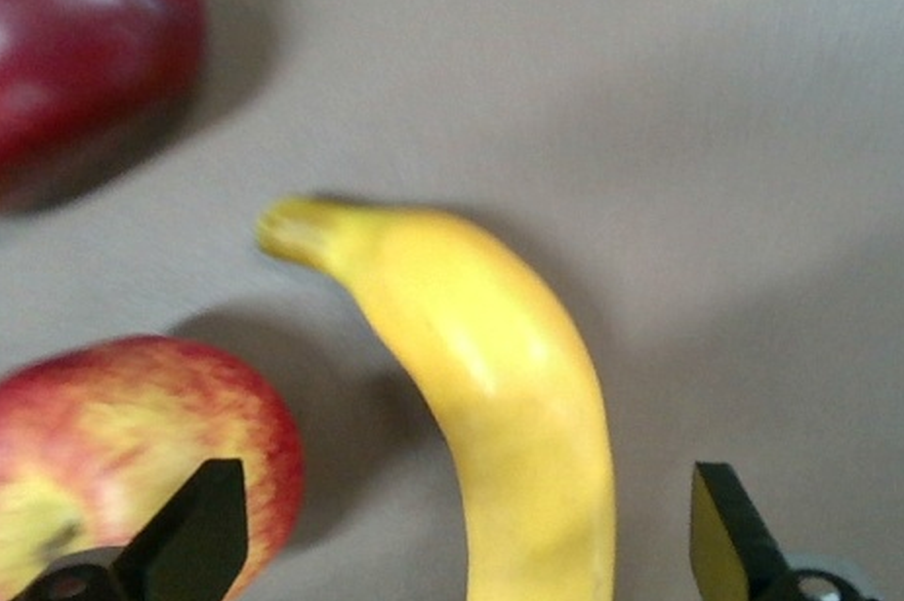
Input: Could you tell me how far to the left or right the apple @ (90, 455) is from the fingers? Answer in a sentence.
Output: The side-to-side move that centers the gripper on the apple @ (90, 455) is 2.8 inches to the left.
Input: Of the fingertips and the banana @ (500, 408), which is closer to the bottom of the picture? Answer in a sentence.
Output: The fingertips are closer to the bottom edge than the banana @ (500, 408).
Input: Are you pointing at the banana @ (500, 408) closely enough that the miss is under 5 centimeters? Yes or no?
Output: Yes
